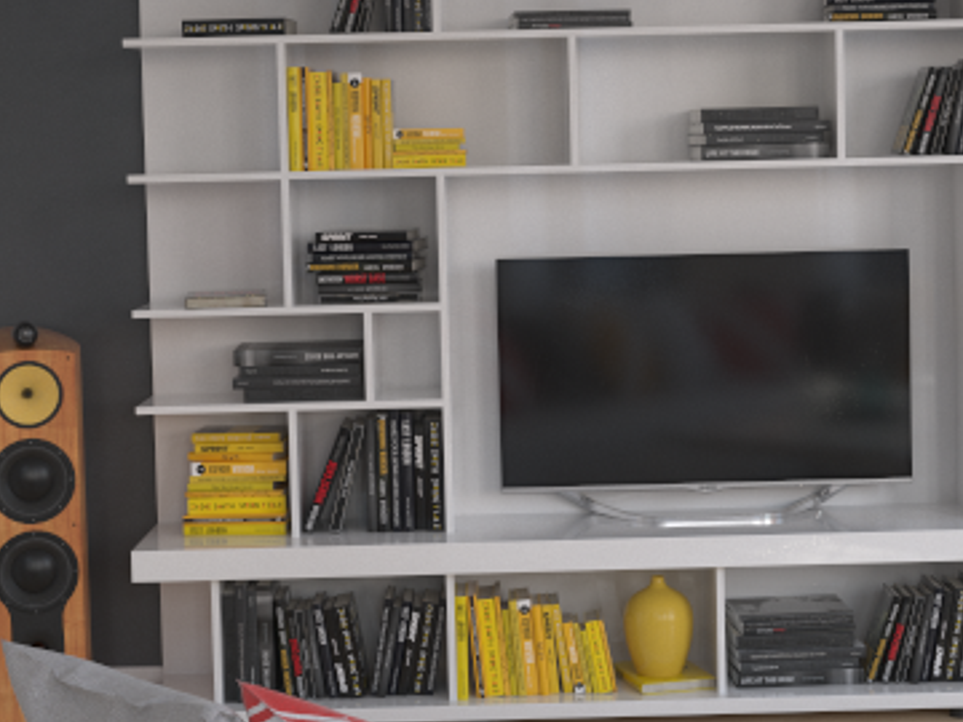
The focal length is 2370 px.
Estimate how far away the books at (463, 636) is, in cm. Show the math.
Edge pixels: (463, 585), (465, 701)
Real span: about 30.4 cm
Span in pixels = sqrt((465 - 463)^2 + (701 - 585)^2) = 116 px
Distance from the camera = focal length * real span / span in pixels = 2370 * 30.4 / 116 = 621.1 cm
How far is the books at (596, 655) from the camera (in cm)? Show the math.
Edge pixels: (591, 616), (606, 693)
Real span: about 20.8 cm
Span in pixels = sqrt((606 - 591)^2 + (693 - 616)^2) = 78 px
Distance from the camera = focal length * real span / span in pixels = 2370 * 20.8 / 78 = 632.0 cm
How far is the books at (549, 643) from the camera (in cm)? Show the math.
Edge pixels: (547, 590), (550, 695)
Real span: about 27.6 cm
Span in pixels = sqrt((550 - 547)^2 + (695 - 590)^2) = 105 px
Distance from the camera = focal length * real span / span in pixels = 2370 * 27.6 / 105 = 623.0 cm
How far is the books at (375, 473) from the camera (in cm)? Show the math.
Edge pixels: (373, 414), (377, 533)
Real span: about 31.8 cm
Span in pixels = sqrt((377 - 373)^2 + (533 - 414)^2) = 119 px
Distance from the camera = focal length * real span / span in pixels = 2370 * 31.8 / 119 = 633.3 cm
